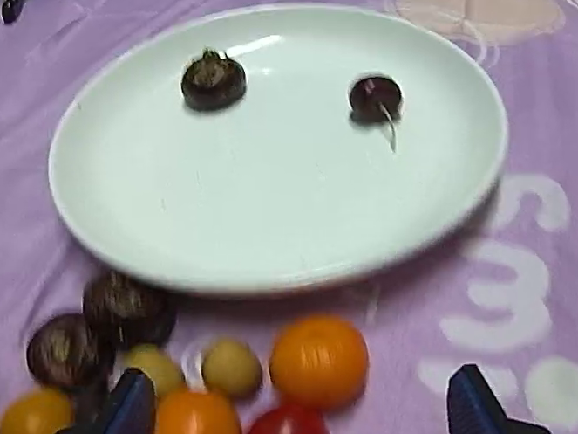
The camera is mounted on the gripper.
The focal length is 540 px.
As the camera sees it, getting the dark round fruit at (x=213, y=84) to the smaller dark purple fruit at (x=130, y=313) takes a move of 15 mm left, 127 mm down and 111 mm back.
Carrying the smaller dark purple fruit at (x=130, y=313) to the white oval plate at (x=270, y=194) means a horizontal move to the right in the frame.
Vertical direction in the photo, the white oval plate at (x=270, y=194) to the dark round fruit at (x=213, y=84): up.
